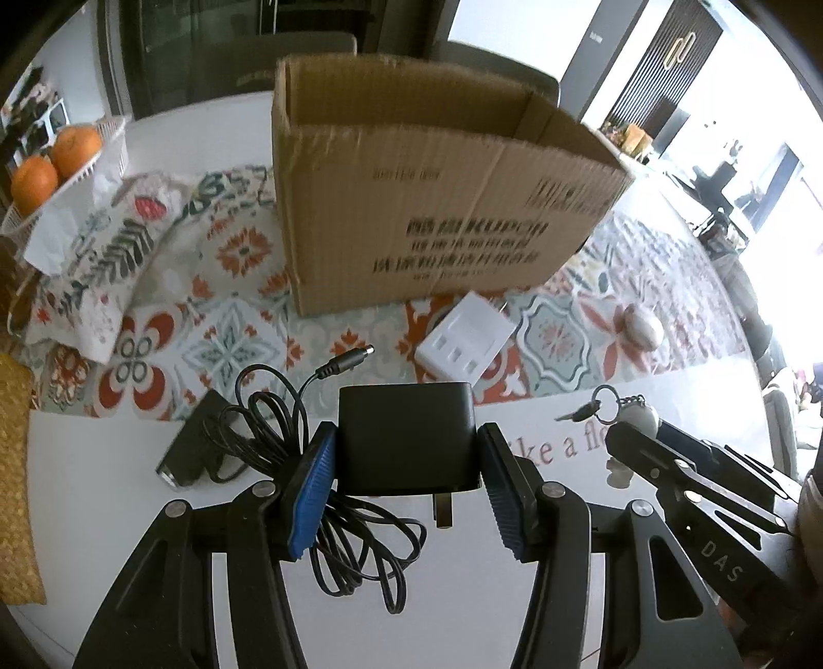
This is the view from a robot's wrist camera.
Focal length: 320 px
1. Keeping the floral cloth seen at [212, 307] where it is, which way must the black adapter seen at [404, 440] be moved to reach it, right or left?
left
2. To head to the black adapter, should the white charger block seen at [472, 333] move down or up in the image?
down
3. Toward the cardboard box seen at [421, 177] in the image: is the floral cloth seen at [212, 307] moved up or down?
up
4. To reach the white charger block seen at [472, 333], does the floral cloth seen at [212, 307] need to go left or right, judging by the image?
right
5. The cardboard box seen at [421, 177] is the destination. Which way should the floral cloth seen at [212, 307] be pushed: left or right?
right
6. Is the black adapter too wide to be grasped by fingers that can open only to 64mm? Return a boolean.
False
7. Seen from the camera, does the white charger block seen at [472, 333] have to move closer or farther to get over to the black adapter?
closer
8. How does the black adapter compare with the floral cloth seen at [212, 307] in distance from the camera? Answer closer or farther.
closer
